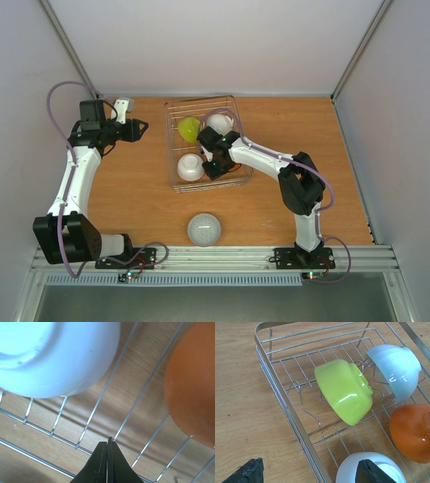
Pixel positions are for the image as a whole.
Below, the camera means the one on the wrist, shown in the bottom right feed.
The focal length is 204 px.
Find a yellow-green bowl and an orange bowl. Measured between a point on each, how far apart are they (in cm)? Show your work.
Yellow-green bowl: pixel (346, 391), depth ≈ 28.5 cm
Orange bowl: pixel (414, 431), depth ≈ 35.0 cm
Difference across the image ≈ 14.7 cm
Depth difference = 35.0 - 28.5 = 6.5 cm
Total distance = √(difference across the image² + depth difference²) = √(14.7² + 6.5²) = 16.1 cm
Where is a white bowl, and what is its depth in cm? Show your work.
Position in the image: (398, 369)
Edges: (384, 345), (414, 390)
Span in pixels = √((414 - 384)² + (390 - 345)²) = 54 px
Actual span ≈ 9.7 cm
Depth = focal length × actual span / span in pixels = 204 × 9.7 / 54 = 36.6 cm
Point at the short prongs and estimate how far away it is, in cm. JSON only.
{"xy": [302, 400], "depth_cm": 39.5}
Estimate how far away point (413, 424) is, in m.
0.354
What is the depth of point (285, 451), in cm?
34.2
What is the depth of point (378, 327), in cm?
56.2
